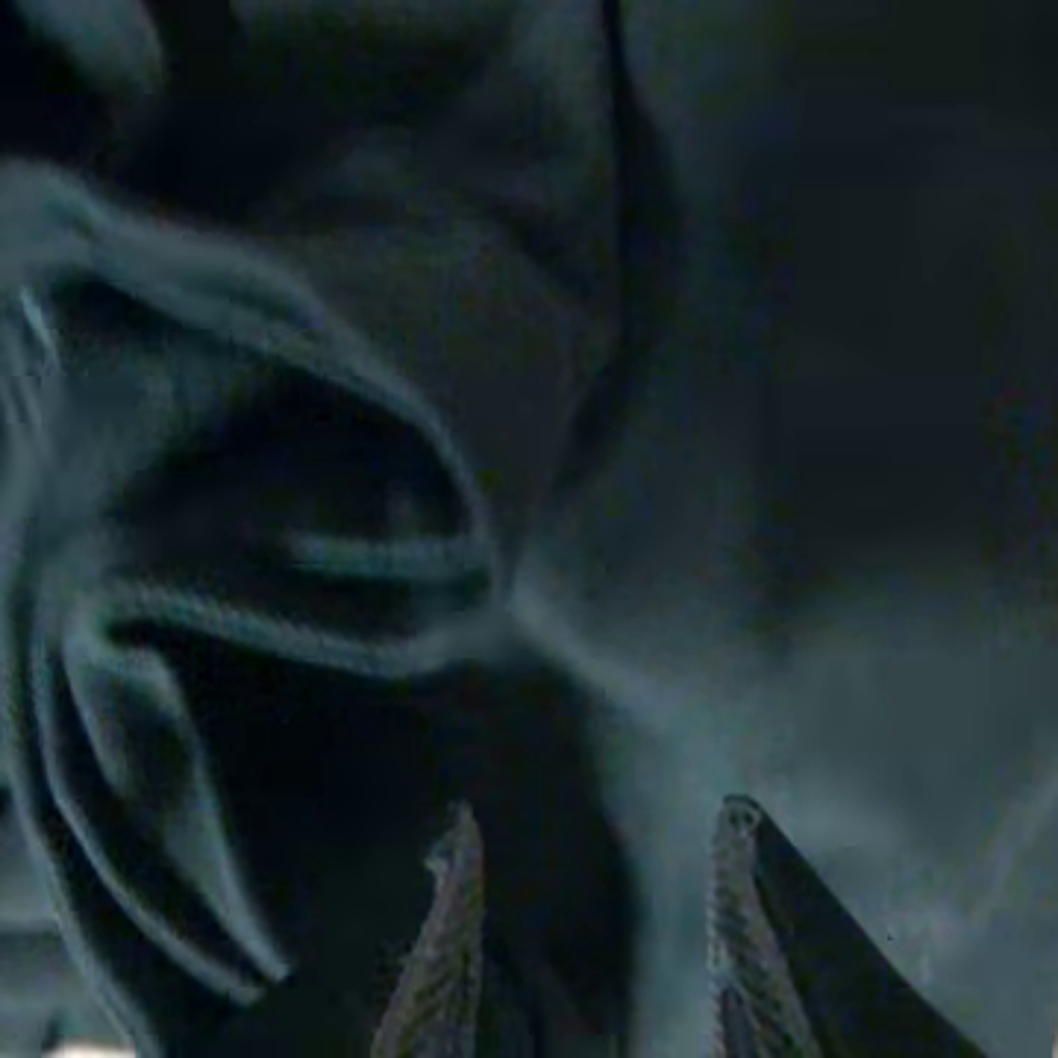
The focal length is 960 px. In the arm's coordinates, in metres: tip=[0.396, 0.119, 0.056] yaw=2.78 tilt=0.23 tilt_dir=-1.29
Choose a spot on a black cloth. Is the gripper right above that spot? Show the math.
Black cloth: at (609, 465)
Going straight down, the gripper lands at: (644, 673)
Offset right in the picture: about -0.005 m
Offset up in the picture: about 0.031 m
Picture right, in the arm's axes = (cos(yaw), sin(yaw)) = (cos(2.78), sin(2.78)) = (-0.935, 0.354)
Picture up, in the arm's axes = (-sin(yaw), cos(yaw)) = (-0.354, -0.935)
Move = offset right * picture right + offset up * picture up = -0.005 * (-0.935, 0.354) + 0.031 * (-0.354, -0.935) = (-0.006, -0.031) m
New position = tip + move = (0.396, 0.119) + (-0.006, -0.031) = (0.390, 0.088) m
Distance to move = sqrt((-0.006)^2 + (-0.031)^2) = 0.032 m
Lined up (within 0.02 m)? 0.032 >= 0.02, so no
